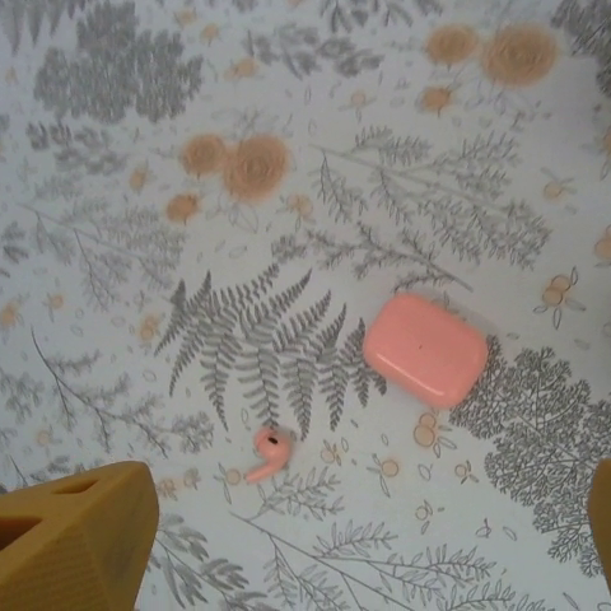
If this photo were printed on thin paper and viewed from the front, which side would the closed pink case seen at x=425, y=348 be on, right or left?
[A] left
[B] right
B

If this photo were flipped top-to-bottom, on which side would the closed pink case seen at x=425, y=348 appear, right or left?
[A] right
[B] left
A

